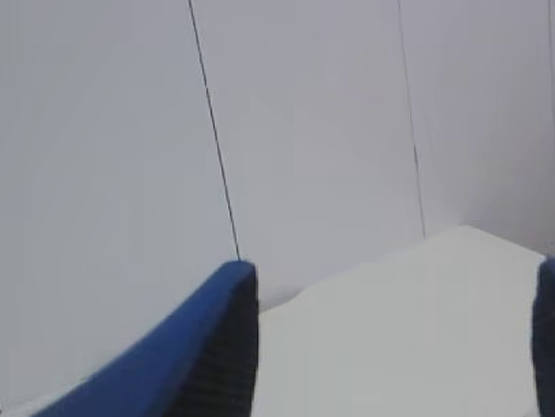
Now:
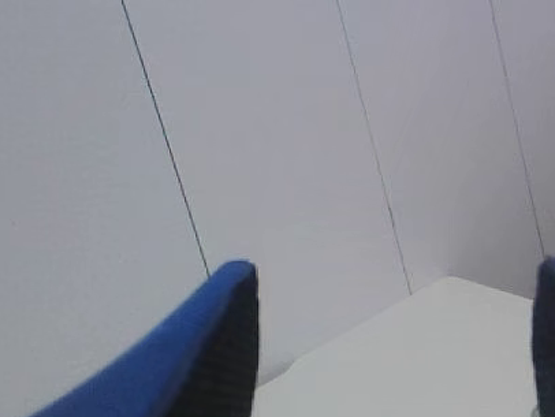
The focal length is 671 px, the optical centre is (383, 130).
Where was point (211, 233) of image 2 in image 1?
[234, 151]
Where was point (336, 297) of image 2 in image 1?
[352, 233]
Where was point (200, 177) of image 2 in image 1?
[228, 92]
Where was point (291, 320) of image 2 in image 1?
[305, 250]
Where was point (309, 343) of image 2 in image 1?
[319, 276]
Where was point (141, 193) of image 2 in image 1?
[167, 101]
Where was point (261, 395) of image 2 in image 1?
[268, 321]
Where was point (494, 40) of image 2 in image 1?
out of view
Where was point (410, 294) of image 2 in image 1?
[425, 239]
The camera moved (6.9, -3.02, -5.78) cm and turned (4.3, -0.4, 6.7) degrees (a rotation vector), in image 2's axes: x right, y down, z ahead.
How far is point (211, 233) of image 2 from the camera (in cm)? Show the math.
In image 1: (234, 151)
Lens distortion: small
Without the rotation = (234, 151) rotated by (-4.3, 0.4, -6.7) degrees = (244, 219)
Shift in x = 244 - 211 = 33 px
Pixels from centre = 244 - 383 = -139 px
Depth = (focal length * move right - pixels from centre * move ahead) / shift = (671 * 6.9 - (-139) * (-5.78)) / 33 = (4629.9 - 803.42) / 33 = 3826.48 / 33 = 116.0 cm
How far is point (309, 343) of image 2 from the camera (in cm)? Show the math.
In image 1: (319, 276)
Lens distortion: small
Without the rotation = (319, 276) rotated by (-4.3, 0.4, -6.7) degrees = (343, 336)
Shift in x = 343 - 309 = 34 px
Pixels from centre = 343 - 383 = -40 px
Depth = (focal length * move right - pixels from centre * move ahead) / shift = (671 * 6.9 - (-40) * (-5.78)) / 34 = (4629.9 - 231.2) / 34 = 4398.7 / 34 = 129.4 cm
